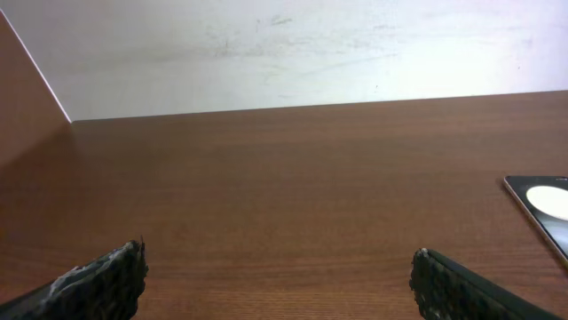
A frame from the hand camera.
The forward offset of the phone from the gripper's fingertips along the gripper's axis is two hundred fourteen millimetres.
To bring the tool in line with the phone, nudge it right.
